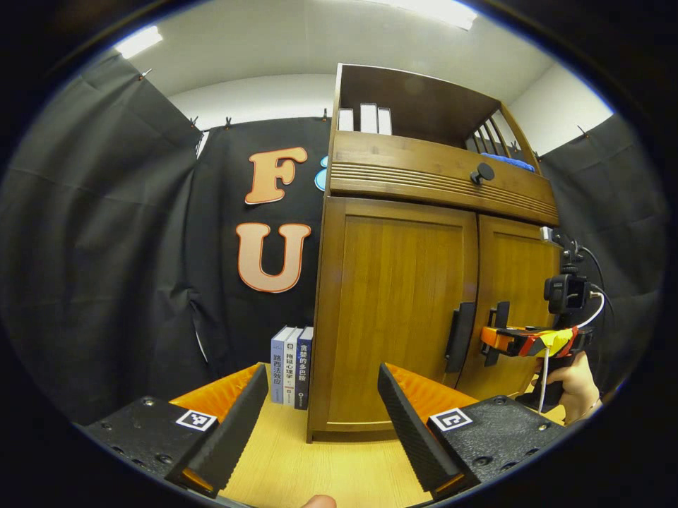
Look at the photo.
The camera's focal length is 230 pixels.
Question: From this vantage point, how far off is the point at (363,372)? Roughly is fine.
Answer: 0.31 metres

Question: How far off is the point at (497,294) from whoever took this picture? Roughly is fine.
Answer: 0.32 metres

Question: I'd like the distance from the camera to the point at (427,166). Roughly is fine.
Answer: 0.32 metres

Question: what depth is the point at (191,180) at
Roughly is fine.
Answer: 0.74 metres

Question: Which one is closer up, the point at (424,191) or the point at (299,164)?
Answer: the point at (424,191)

